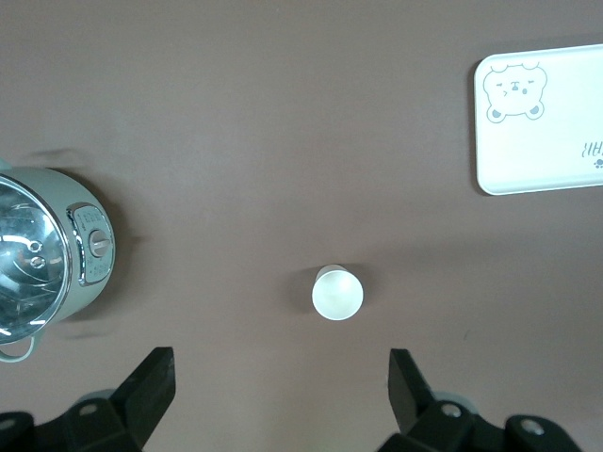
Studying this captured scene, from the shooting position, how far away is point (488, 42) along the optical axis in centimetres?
57.5

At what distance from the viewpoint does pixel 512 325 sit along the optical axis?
25.31 inches

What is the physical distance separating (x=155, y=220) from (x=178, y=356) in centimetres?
24.5

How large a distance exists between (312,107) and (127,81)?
300 mm

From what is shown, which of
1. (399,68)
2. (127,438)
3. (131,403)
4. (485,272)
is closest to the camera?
(127,438)

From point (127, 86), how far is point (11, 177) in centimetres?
21.8

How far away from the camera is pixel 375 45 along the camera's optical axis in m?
0.576

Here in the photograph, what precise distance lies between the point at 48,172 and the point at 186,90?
9.59 inches

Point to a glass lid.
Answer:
(38, 255)

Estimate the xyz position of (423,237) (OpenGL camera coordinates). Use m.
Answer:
(0.202, -0.013, -0.620)

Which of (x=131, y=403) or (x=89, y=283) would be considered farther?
(x=89, y=283)

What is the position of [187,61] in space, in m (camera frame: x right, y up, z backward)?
(-0.187, 0.269, -0.578)

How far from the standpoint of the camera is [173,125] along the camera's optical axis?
59.2 centimetres

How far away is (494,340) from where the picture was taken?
0.647m

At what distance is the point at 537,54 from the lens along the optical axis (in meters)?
0.573

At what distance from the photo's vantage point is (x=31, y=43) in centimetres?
57.3

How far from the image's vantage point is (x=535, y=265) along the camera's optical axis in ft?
2.059

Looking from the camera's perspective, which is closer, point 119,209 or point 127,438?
point 127,438
